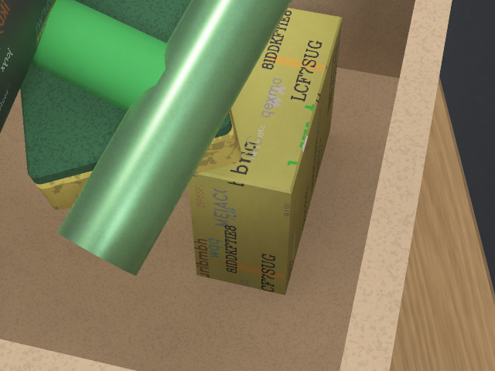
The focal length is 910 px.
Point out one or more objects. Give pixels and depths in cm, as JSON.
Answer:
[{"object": "box", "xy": [274, 161], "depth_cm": 31.1}]

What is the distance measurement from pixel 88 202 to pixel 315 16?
0.14 meters

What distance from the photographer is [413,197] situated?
18.2 cm

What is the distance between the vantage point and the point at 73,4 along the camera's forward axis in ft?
0.94

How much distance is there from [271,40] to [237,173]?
0.07 metres

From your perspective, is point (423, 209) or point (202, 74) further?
point (423, 209)

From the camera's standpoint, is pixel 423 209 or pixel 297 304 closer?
pixel 297 304

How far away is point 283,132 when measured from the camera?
0.32 metres

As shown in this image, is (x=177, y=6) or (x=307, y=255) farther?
(x=307, y=255)

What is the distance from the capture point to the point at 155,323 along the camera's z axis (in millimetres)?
352

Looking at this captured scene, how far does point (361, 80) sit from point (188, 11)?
0.556ft

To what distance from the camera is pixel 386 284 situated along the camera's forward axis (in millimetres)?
170

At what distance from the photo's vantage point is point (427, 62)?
204mm

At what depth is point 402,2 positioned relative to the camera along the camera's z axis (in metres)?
0.39

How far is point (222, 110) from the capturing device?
0.894 feet

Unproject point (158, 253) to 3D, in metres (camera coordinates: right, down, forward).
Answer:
(-0.037, 0.028, 0.372)

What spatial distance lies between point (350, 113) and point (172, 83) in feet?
0.55

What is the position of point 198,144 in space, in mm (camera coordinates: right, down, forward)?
(-15, -12, 269)
